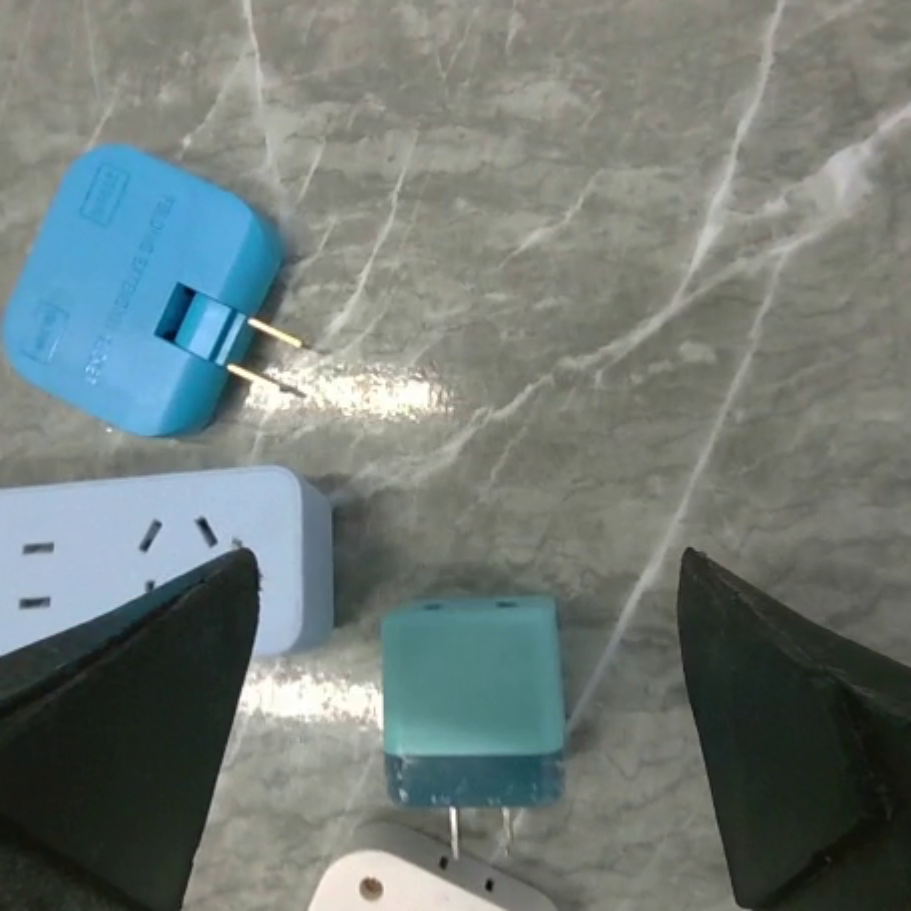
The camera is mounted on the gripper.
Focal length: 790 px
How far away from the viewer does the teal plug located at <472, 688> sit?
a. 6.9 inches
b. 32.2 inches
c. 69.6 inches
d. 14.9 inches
a. 6.9 inches
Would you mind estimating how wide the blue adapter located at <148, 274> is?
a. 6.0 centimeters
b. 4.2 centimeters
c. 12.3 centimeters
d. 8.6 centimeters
a. 6.0 centimeters
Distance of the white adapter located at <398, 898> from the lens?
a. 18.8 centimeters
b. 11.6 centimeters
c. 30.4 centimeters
a. 18.8 centimeters
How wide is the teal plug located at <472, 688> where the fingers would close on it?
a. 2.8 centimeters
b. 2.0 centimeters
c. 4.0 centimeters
c. 4.0 centimeters
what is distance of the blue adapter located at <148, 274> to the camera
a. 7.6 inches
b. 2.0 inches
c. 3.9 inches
a. 7.6 inches
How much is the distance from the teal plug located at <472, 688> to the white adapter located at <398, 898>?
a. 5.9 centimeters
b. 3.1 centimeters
a. 5.9 centimeters
